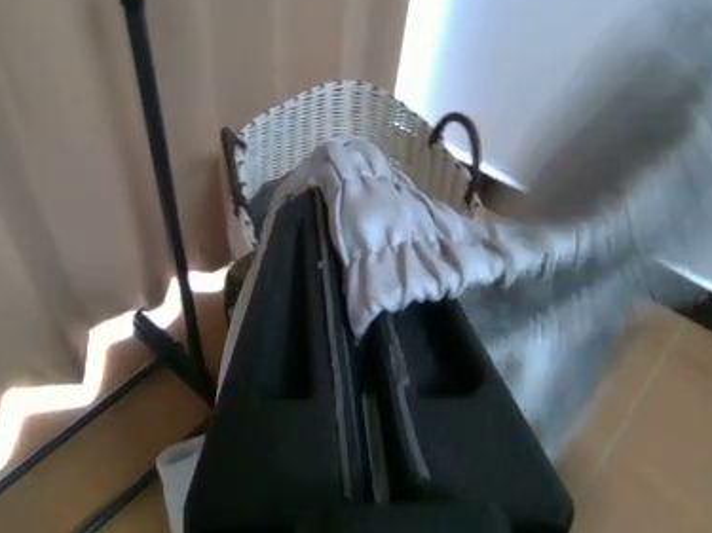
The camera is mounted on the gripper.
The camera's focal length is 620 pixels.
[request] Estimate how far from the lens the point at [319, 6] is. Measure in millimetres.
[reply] 1095 mm
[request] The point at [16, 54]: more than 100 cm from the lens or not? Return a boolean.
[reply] False
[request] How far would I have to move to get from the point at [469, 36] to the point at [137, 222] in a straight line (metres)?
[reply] 0.799 m
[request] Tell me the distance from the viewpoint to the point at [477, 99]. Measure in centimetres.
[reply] 139.6 cm
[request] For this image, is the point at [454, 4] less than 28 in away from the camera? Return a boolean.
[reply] False
